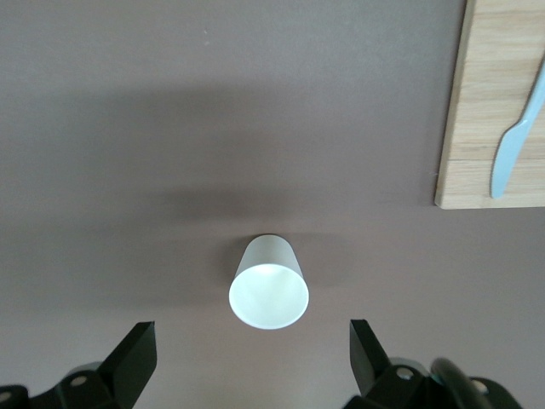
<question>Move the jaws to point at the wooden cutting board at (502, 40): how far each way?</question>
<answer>right: 21.7 cm / up: 19.1 cm</answer>
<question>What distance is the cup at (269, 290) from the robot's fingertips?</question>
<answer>19.8 cm</answer>
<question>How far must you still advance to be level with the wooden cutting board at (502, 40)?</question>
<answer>15.0 cm</answer>
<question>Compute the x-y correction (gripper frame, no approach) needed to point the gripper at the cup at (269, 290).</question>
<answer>right: 0.7 cm / down: 5.4 cm</answer>
